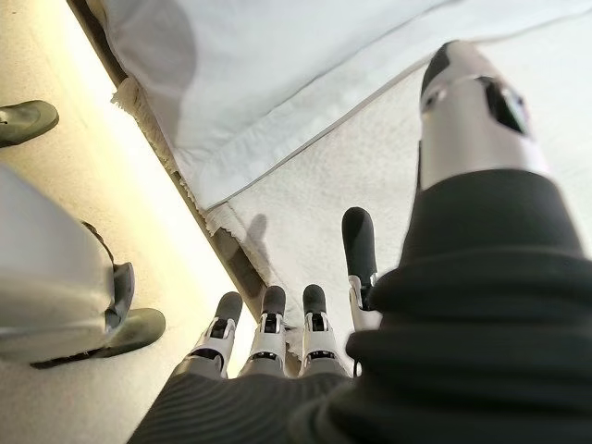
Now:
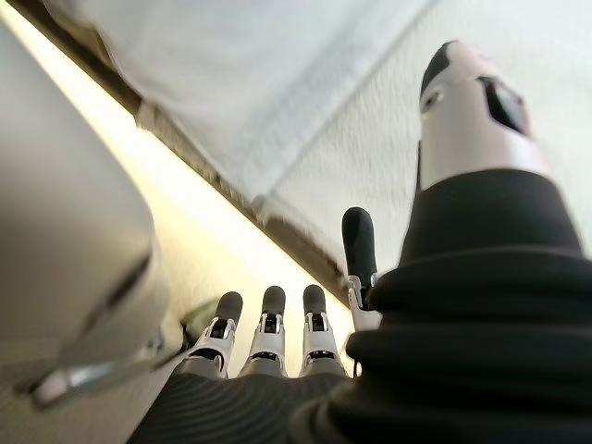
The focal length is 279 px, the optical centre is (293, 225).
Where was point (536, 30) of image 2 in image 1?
[534, 112]
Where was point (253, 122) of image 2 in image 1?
[227, 123]
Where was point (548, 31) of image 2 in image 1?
[547, 116]
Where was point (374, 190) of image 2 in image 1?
[337, 229]
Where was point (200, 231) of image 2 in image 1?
[154, 232]
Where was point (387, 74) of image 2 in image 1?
[375, 113]
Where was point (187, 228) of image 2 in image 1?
[141, 224]
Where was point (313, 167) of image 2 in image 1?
[278, 188]
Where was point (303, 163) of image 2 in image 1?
[269, 180]
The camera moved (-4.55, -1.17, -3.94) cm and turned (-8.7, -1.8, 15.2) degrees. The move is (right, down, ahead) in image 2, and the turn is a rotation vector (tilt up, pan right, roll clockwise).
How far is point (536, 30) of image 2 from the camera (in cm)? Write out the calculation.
Same point in image 1: (534, 112)
Lens distortion: small
With the camera's turn undone = (534, 112) rotated by (8.7, 1.8, -15.2) degrees = (525, -16)
Disparity in y = -16 - 30 = -46 px
Pixels from centre = -16 - 225 = -241 px
Depth = (focal length * move down - pixels from centre * move ahead) / disparity = (279 * (-1.17) - (-241) * (-3.94)) / (-46) = (-326.43 - 949.54) / (-46) = -1275.97 / (-46) = 27.7 cm
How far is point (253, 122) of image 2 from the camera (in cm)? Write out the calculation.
Same point in image 1: (227, 123)
Lens distortion: small
With the camera's turn undone = (227, 123) rotated by (8.7, 1.8, -15.2) degrees = (201, 95)
Disparity in x = 201 - 253 = -52 px
Pixels from centre = 201 - 293 = -92 px
Depth = (focal length * move right - pixels from centre * move ahead) / disparity = (279 * (-4.55) - (-92) * (-3.94)) / (-52) = (-1269.45 - 362.48) / (-52) = -1631.93 / (-52) = 31.4 cm
